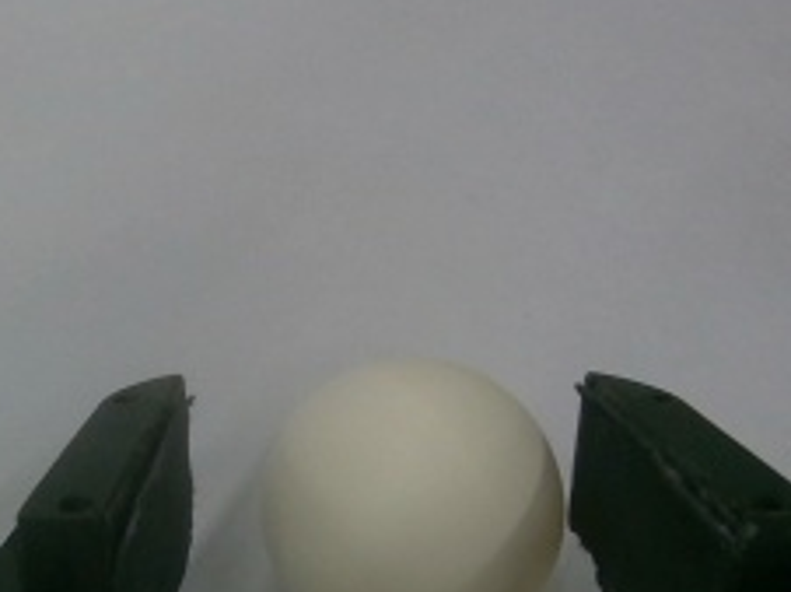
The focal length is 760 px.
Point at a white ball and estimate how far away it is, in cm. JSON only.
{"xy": [414, 506], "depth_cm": 8.7}
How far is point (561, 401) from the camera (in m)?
0.141
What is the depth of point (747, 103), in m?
0.202
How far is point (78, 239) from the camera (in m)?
0.159
